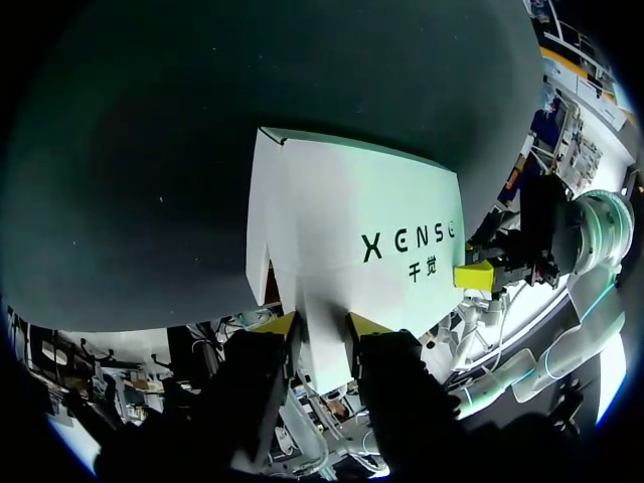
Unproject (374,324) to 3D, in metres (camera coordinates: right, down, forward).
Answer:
(0.024, 0.042, 0.092)

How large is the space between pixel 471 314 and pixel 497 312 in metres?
0.20

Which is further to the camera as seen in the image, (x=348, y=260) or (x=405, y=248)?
(x=405, y=248)

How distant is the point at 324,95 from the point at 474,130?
240mm

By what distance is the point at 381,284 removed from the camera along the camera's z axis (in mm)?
123

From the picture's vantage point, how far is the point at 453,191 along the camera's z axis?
17.6 cm

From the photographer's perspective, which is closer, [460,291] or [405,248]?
[405,248]

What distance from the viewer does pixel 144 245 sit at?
0.410 ft

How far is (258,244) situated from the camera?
0.451 feet

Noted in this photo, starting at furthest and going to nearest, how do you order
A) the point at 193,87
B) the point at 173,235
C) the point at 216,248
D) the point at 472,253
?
the point at 472,253 > the point at 216,248 > the point at 173,235 > the point at 193,87

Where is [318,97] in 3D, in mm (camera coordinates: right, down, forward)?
(-3, -94, 121)

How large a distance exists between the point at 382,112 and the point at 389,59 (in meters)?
0.05

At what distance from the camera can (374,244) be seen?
0.12 m

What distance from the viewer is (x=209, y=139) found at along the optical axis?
0.11m

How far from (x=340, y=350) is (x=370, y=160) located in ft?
0.37

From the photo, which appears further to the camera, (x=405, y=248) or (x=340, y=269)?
(x=405, y=248)

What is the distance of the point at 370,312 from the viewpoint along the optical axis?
0.392 feet

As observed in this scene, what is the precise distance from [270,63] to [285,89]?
20mm

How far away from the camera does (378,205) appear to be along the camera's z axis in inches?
4.80

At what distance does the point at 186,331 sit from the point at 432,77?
1594 millimetres

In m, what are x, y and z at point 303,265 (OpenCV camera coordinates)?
(-0.009, 0.013, 0.098)

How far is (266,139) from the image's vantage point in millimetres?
108

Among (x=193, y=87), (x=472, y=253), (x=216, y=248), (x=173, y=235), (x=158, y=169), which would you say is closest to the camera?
(x=193, y=87)
